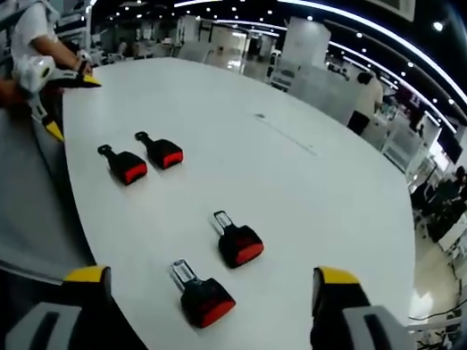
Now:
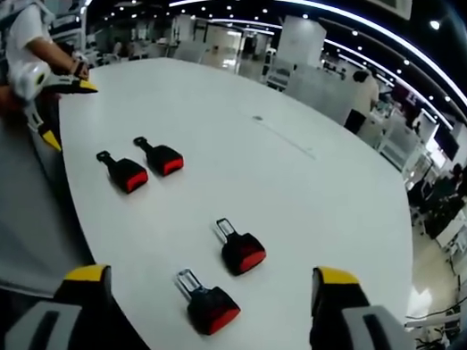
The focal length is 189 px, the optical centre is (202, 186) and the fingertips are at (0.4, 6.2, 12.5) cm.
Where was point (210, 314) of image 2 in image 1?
[203, 306]
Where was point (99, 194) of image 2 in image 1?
[99, 186]
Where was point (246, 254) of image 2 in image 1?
[243, 246]
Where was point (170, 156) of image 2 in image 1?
[171, 150]
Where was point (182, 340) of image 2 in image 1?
[177, 334]
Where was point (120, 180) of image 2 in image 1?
[120, 172]
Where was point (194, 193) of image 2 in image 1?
[192, 186]
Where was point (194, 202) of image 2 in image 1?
[192, 194]
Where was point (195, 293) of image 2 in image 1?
[189, 284]
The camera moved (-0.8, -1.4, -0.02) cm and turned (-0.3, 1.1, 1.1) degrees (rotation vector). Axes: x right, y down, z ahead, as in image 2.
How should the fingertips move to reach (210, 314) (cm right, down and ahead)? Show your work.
Match in image 1: (203, 306)
Lens distortion: too large to triangulate
Depth ≈ 17.2 cm
Right of the camera ≈ 0.8 cm
Down from the camera ≈ 14.0 cm
From the fingertips = (right, down, depth) − fingertips = (0.8, 14.0, 17.2) − (0.4, 6.2, 12.5) = (0.4, 7.8, 4.7) cm
Between the fingers? no
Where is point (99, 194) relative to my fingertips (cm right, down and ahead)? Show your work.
Match in image 1: (99, 186)
Lens distortion: too large to triangulate
Depth ≈ 30.6 cm
Right of the camera ≈ -18.7 cm
Down from the camera ≈ 1.4 cm
From the fingertips = (right, down, depth) − fingertips = (-18.7, 1.4, 30.6) − (0.4, 6.2, 12.5) = (-19.1, -4.8, 18.1) cm
Between the fingers? no
